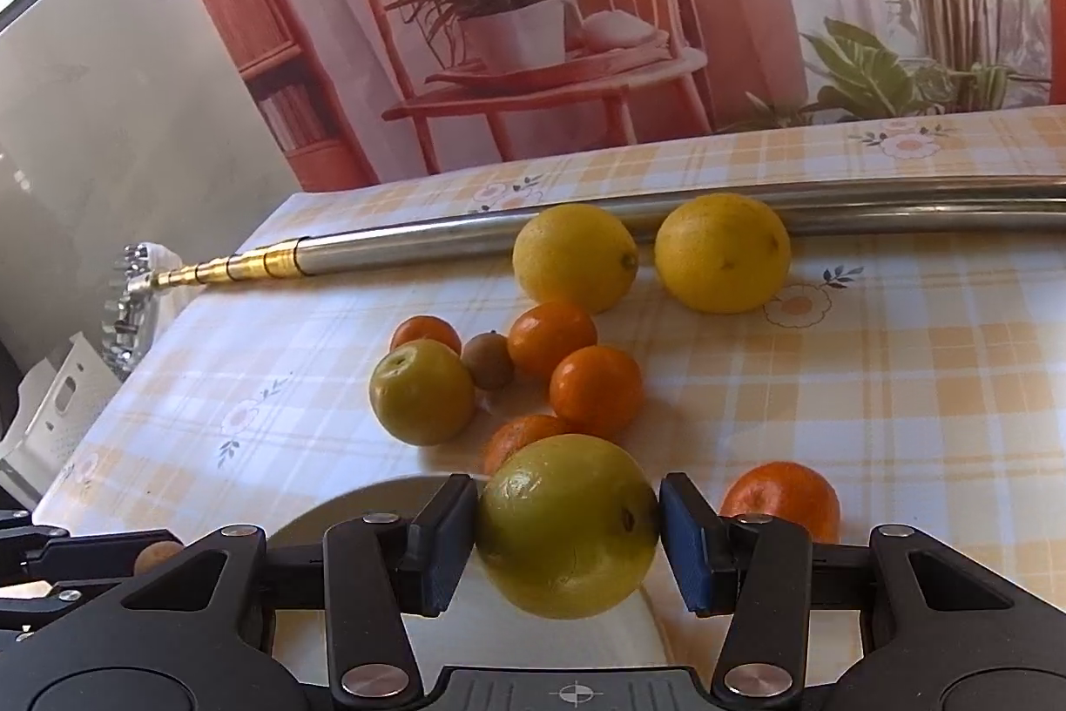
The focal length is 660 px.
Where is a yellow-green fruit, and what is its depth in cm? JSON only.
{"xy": [568, 524], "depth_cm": 12.0}
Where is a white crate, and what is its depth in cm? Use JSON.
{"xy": [46, 416], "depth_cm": 89.5}
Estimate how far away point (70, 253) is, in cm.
112.2
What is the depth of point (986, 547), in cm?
17.2
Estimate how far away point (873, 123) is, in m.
0.40
